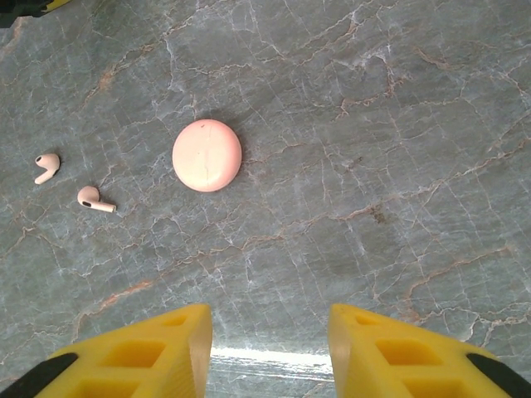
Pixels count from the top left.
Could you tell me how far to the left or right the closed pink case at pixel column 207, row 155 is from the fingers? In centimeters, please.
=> 4.0 cm left.
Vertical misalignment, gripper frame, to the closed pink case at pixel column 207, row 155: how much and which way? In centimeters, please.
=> 0.4 cm up.
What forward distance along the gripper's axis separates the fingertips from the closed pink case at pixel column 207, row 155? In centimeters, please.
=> 13.4 cm.
